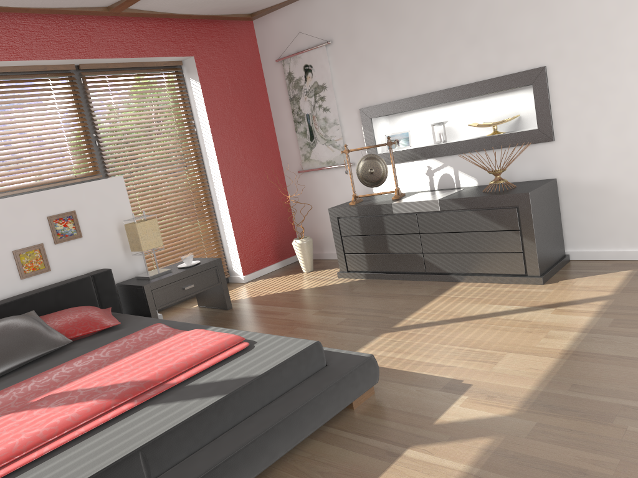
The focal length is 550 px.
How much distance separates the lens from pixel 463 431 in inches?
83.0

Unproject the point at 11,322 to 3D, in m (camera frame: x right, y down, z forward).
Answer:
(-1.69, 0.46, 3.04)

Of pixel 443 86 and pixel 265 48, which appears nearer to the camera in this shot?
pixel 443 86

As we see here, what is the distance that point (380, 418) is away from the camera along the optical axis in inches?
91.2

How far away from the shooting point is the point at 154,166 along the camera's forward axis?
15.6ft

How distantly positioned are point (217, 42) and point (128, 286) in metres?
2.43

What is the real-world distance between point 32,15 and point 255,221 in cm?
247

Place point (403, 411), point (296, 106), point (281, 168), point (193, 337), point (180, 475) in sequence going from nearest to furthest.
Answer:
point (180, 475), point (403, 411), point (193, 337), point (296, 106), point (281, 168)

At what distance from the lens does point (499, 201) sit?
11.9 feet

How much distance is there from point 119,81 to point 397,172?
7.99 ft

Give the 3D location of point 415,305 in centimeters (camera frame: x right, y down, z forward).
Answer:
(64, 44, 365)

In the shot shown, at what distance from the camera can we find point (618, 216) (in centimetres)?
369

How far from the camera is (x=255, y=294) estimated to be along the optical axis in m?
4.74

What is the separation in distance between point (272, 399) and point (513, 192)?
7.20ft

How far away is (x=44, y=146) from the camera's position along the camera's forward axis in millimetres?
4114

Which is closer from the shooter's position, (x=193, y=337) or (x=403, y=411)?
(x=403, y=411)

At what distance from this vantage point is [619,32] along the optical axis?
342cm

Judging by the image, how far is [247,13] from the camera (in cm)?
492

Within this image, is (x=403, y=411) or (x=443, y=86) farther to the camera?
(x=443, y=86)

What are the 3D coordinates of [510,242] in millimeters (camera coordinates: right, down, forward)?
(1264, 23, 3646)

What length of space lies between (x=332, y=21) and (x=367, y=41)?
0.42 metres

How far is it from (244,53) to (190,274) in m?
2.36

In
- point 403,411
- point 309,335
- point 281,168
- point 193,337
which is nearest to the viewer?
point 403,411
